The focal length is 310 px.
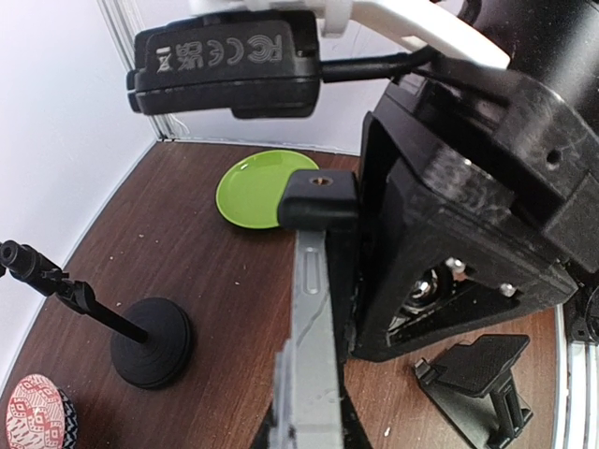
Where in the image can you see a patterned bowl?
(33, 412)

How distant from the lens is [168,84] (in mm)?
64

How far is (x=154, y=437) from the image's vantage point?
26.1 centimetres

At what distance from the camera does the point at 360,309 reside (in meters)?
0.100

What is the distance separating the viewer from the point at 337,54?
0.417 meters

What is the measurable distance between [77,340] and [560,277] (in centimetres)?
48.9

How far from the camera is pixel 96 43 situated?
40.4 centimetres

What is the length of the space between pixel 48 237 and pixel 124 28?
394mm

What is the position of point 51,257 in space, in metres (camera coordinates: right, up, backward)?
(-0.434, -0.040, -0.409)

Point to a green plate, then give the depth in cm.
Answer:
[267,187], 44.7 cm

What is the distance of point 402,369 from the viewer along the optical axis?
28.5cm

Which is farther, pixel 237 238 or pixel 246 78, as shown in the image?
pixel 237 238

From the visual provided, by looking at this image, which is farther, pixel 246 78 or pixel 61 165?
pixel 61 165

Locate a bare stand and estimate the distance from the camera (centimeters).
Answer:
(151, 341), 30.9 centimeters

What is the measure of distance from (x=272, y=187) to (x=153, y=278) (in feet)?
0.688

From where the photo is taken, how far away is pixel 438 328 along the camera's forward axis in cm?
9.6

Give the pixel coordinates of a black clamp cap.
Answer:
(318, 198)

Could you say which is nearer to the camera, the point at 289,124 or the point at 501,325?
the point at 501,325

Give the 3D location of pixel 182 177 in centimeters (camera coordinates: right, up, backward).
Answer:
(-21.1, 9.6, -49.9)

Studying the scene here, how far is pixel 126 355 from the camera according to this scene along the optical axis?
30.1 centimetres

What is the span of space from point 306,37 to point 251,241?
35.1 cm
